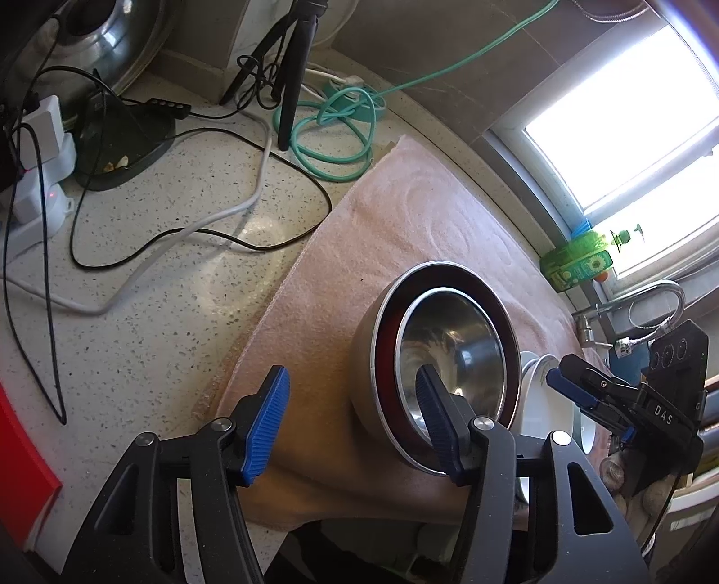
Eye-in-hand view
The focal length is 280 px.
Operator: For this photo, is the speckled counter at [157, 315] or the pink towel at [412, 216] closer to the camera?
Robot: the speckled counter
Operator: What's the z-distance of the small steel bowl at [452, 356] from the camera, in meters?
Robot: around 0.207 m
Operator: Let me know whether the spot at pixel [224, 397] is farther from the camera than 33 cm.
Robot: no
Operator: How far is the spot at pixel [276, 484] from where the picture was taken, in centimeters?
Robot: around 15.8 cm
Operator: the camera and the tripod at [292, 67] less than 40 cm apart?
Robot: yes
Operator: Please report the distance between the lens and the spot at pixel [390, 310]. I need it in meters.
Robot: around 0.154 m
